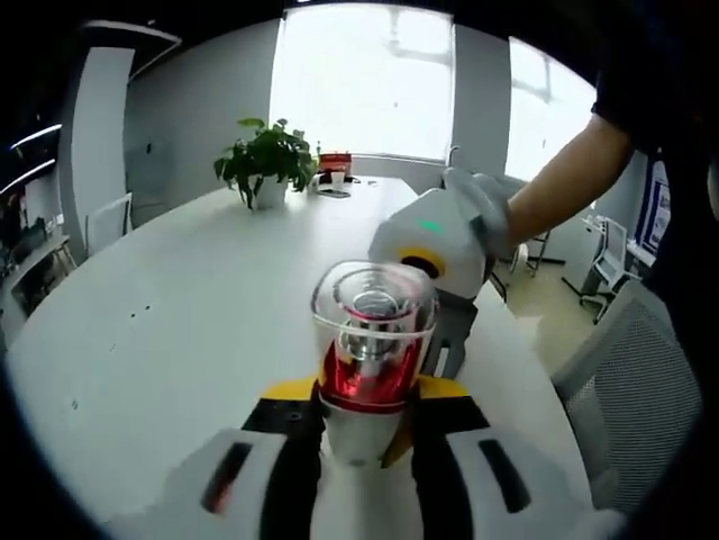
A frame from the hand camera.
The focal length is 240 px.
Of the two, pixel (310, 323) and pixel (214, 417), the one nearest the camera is pixel (214, 417).
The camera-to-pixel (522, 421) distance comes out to 16.6cm.
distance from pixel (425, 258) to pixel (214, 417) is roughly 23.2cm
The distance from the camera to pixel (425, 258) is 12.7cm.
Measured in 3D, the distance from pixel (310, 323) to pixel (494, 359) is 24.1cm.
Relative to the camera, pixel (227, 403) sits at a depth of 17.7cm.
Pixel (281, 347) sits 25.6cm from the camera.
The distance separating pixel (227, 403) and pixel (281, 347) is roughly 9.6cm.
